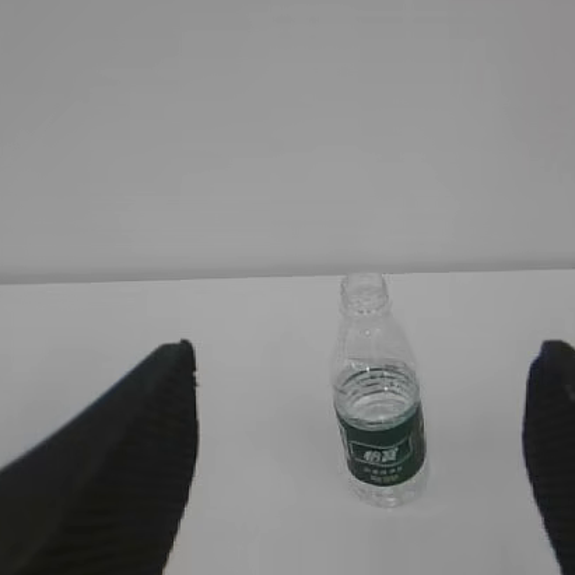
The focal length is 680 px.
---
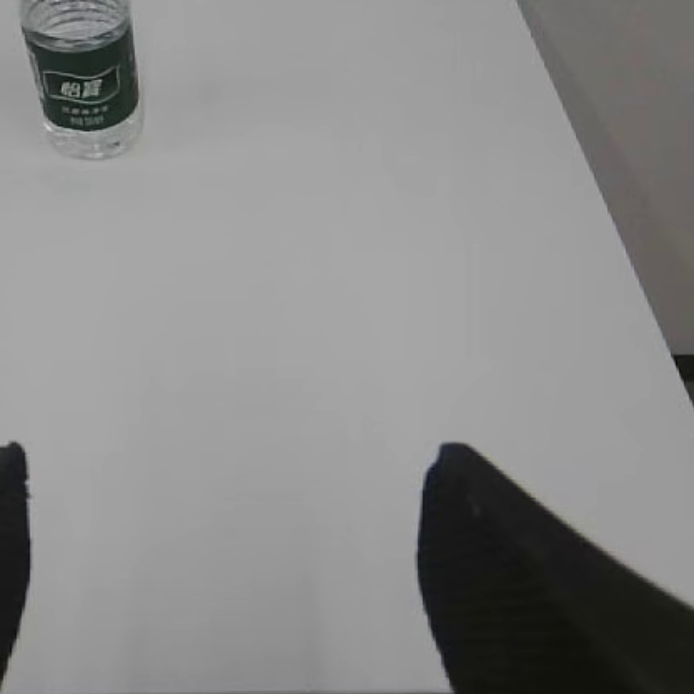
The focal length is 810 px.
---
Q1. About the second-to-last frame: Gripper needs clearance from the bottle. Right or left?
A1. left

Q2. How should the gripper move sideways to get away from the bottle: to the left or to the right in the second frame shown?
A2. right

